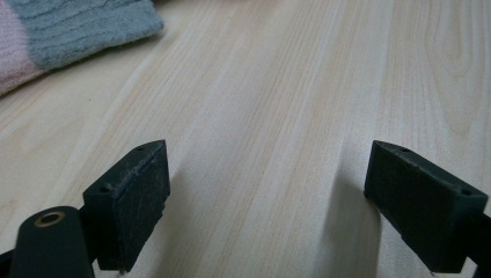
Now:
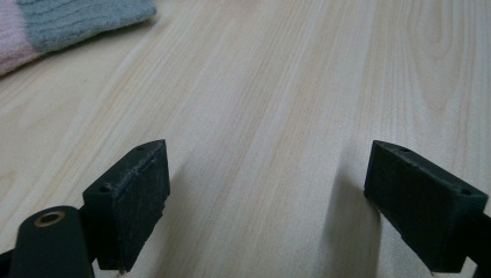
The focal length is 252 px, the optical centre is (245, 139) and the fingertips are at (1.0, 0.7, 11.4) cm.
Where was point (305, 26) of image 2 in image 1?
[318, 40]
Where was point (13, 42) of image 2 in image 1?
[15, 60]
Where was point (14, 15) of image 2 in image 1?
[16, 31]
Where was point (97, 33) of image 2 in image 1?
[102, 49]
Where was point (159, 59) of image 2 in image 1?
[166, 77]
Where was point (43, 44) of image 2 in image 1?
[46, 62]
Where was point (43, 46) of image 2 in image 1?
[46, 64]
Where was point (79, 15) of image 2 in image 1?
[83, 30]
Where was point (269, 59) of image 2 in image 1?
[281, 77]
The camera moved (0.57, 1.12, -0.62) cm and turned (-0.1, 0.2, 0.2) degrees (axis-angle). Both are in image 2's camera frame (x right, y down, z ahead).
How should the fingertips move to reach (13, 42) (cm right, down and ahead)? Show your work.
Same point in image 1: (15, 60)
Lens distortion: small
Corrected for the turn = (15, 60) rotated by (0.1, -0.2, -0.2) degrees = (13, 60)
Disparity in y = 60 - 42 = 18 px
Pixels from centre = 60 - 139 = -79 px
Depth = (focal length * move down - pixels from centre * move ahead) / disparity = (252 * 1.12 - (-79) * (-0.62)) / 18 = (282.24 - 48.98) / 18 = 233.26 / 18 = 13.0 cm
Right of the camera = (x - centre x) * depth / focal length = (13 - 245) * 13.0 / 252 = -12.0 cm
Down from the camera = (y - centre y) * depth / focal length = (42 - 139) * 13.0 / 252 = -5.0 cm
From the fingertips = (right, down, depth) - fingertips = (-12.0, -5.0, 13.0) - (1.0, 0.7, 11.4) = (-13.0, -5.7, 1.6) cm
Would the fingertips close on that exact spot? no
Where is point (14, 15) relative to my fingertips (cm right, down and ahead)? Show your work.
Same point in image 1: (16, 31)
Lens distortion: small
Corrected for the turn = (16, 31) rotated by (0.1, -0.2, -0.2) degrees = (14, 31)
Disparity in y = 31 - 15 = 16 px
Pixels from centre = 31 - 139 = -108 px
Depth = (focal length * move down - pixels from centre * move ahead) / disparity = (252 * 1.12 - (-108) * (-0.62)) / 16 = (282.24 - 66.96) / 16 = 215.28 / 16 = 13.5 cm
Right of the camera = (x - centre x) * depth / focal length = (14 - 245) * 13.5 / 252 = -12.4 cm
Down from the camera = (y - centre y) * depth / focal length = (15 - 139) * 13.5 / 252 = -6.6 cm
From the fingertips = (right, down, depth) - fingertips = (-12.4, -6.6, 13.5) - (1.0, 0.7, 11.4) = (-13.4, -7.3, 2.1) cm
Would the fingertips close on that exact spot? no
